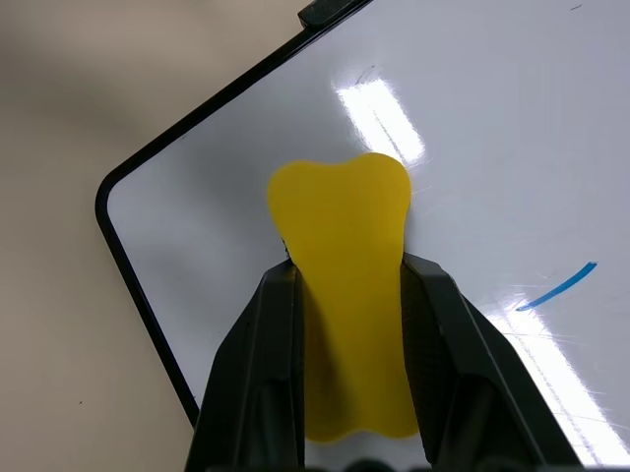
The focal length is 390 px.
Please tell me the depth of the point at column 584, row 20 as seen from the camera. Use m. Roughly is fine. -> It's about 0.10 m away.
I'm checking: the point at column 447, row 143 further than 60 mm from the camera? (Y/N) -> Y
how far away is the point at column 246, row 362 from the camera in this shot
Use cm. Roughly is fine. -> I'd say 6 cm.
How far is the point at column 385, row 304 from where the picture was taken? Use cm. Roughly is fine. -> The point at column 385, row 304 sits about 9 cm away.
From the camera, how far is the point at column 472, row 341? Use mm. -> 65 mm.
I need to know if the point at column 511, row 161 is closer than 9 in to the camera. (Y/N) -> Y
